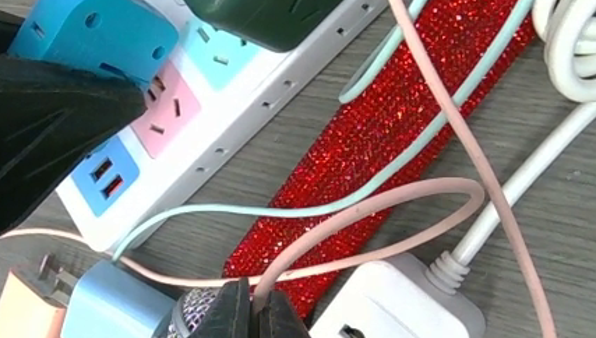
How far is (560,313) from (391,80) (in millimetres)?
104

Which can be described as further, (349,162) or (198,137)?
(198,137)

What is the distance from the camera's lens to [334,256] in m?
0.224

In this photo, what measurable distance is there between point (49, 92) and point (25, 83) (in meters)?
0.012

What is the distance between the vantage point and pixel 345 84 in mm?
259

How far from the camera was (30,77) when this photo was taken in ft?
0.615

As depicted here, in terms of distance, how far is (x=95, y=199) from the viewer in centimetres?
27.6

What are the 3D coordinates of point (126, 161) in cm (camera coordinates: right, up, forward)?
(-7.7, 0.3, 26.9)

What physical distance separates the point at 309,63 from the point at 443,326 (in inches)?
4.52

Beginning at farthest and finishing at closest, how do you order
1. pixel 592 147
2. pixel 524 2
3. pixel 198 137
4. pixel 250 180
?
pixel 250 180
pixel 198 137
pixel 592 147
pixel 524 2

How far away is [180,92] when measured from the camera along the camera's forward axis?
0.848 feet

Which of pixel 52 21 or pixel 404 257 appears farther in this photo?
pixel 404 257

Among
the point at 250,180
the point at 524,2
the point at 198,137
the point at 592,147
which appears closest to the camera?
the point at 524,2

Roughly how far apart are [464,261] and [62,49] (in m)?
0.160

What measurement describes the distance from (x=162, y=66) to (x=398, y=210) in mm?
117

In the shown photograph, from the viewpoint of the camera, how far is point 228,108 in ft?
0.815

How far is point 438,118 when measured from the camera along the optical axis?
0.210 metres

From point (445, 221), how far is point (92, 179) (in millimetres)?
159

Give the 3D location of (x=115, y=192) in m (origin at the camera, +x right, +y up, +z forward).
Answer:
(-0.083, -0.011, 0.271)

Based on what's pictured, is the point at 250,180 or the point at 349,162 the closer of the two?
the point at 349,162

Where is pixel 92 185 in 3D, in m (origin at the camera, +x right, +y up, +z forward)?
(-0.095, -0.008, 0.276)

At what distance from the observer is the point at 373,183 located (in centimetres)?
21.6

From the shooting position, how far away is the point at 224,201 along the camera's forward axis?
0.282m
